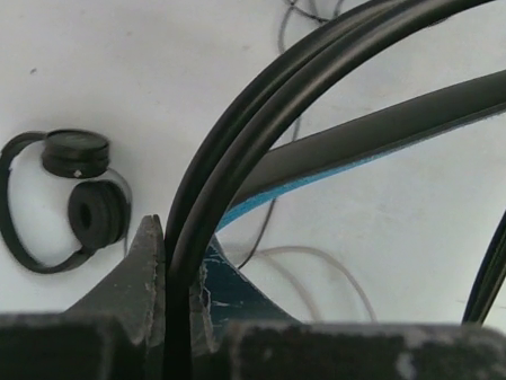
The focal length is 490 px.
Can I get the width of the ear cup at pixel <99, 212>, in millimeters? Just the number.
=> 65
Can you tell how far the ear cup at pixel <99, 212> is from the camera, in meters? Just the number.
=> 0.466
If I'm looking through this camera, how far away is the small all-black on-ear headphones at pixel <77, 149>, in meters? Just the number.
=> 0.468
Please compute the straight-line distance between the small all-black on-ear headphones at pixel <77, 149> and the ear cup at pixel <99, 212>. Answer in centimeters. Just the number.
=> 6.5
